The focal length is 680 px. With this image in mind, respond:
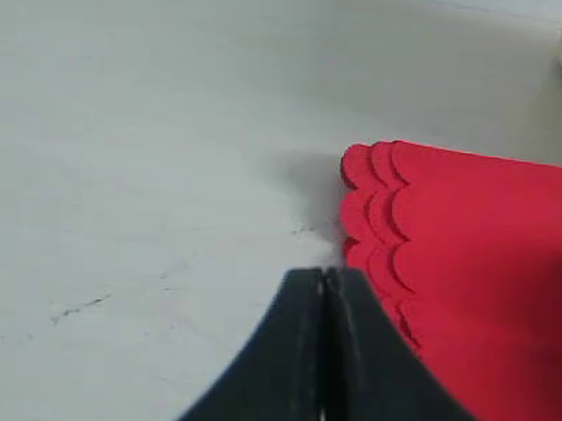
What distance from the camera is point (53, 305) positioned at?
32.8 cm

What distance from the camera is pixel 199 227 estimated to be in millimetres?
375

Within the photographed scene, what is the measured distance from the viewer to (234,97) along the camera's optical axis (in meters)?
0.475

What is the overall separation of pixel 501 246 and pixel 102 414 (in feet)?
0.719

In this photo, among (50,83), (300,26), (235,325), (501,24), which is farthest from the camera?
(501,24)

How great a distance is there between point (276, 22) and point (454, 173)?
0.767 ft

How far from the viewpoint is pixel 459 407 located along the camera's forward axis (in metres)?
0.076

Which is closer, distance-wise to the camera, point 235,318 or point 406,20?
point 235,318

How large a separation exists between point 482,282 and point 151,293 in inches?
6.58

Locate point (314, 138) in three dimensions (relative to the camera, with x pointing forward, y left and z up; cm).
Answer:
(44.8, -2.2, 4.8)

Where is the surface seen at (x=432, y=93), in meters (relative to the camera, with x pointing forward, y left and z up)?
(0.509, -0.116, 0.089)

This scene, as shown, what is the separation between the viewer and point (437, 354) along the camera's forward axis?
0.319 meters

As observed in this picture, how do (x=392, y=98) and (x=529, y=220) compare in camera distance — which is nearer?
(x=529, y=220)

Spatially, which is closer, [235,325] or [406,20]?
[235,325]

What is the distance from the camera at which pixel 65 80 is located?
0.467 m

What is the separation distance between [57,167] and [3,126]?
0.053 m

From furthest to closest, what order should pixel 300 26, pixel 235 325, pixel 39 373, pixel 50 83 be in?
pixel 300 26 → pixel 50 83 → pixel 235 325 → pixel 39 373

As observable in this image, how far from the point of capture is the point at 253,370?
85 millimetres

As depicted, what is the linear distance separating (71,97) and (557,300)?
32.1cm

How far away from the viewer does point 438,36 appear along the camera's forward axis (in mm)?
583

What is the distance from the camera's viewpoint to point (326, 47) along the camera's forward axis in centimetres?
54.5

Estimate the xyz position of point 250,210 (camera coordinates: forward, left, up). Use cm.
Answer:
(38.9, 1.7, 0.0)

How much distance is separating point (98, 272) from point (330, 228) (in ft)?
0.410
